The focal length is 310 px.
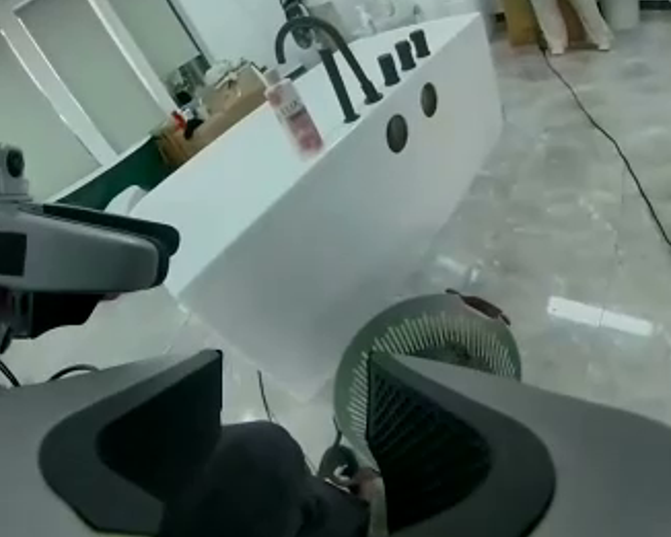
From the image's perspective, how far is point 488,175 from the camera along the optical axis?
3.797 feet

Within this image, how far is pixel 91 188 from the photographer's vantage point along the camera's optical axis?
2128 millimetres

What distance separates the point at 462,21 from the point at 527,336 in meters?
1.101

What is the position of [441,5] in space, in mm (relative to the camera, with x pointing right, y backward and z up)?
(1134, -2298, 2475)

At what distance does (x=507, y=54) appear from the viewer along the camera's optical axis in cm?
171.9

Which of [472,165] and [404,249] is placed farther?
[472,165]

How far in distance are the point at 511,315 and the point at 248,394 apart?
81.9 centimetres

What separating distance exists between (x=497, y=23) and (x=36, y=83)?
455.3cm

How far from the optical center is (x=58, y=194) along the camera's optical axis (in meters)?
2.185

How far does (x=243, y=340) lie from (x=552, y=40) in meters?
2.337

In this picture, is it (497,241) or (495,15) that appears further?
(495,15)

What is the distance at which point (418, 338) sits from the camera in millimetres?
721

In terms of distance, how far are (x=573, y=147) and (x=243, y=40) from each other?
371.2cm

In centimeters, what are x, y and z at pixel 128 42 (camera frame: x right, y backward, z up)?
(-219.7, -228.4, 236.5)

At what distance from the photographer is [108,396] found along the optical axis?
65 mm

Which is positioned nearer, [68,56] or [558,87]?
[558,87]

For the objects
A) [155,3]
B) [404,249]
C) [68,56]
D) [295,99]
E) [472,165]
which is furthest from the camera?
[155,3]

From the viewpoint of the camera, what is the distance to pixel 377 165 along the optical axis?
2.511 feet

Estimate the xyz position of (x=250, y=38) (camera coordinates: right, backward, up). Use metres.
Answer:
(-1.014, -3.069, 2.849)

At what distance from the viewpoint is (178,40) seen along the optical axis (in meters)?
2.675

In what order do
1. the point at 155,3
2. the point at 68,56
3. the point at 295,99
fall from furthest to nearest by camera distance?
the point at 155,3 → the point at 68,56 → the point at 295,99

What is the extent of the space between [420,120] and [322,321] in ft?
2.097

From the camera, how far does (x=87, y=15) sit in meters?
1.901
